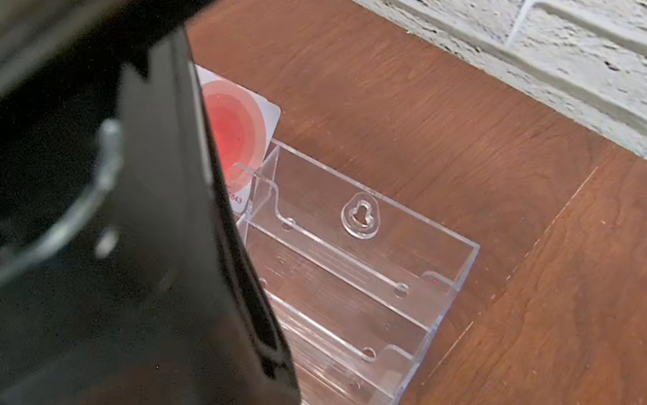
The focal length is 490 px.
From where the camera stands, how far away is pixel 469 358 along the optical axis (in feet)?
0.980

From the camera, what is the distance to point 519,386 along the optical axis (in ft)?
0.961

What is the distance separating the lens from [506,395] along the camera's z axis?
28.8 cm

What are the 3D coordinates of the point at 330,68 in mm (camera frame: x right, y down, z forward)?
(2, -114, 450)

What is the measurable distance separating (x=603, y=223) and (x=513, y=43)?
0.542 ft

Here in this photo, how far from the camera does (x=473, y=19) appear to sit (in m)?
0.465

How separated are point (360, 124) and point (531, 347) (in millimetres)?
195

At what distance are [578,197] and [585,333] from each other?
0.108 metres

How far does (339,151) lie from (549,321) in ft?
0.580

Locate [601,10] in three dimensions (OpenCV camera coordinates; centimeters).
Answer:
(20.2, -13.4, 40.4)

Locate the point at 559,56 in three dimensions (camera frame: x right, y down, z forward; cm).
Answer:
(18.8, -11.2, 43.7)

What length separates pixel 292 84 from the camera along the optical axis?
1.415 feet

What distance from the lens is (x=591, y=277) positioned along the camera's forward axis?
34.7 cm

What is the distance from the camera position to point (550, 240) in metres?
0.362

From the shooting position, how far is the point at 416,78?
0.454 metres

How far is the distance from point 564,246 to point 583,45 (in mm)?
162

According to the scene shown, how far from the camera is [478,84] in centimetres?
46.0

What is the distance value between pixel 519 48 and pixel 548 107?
5.4 cm
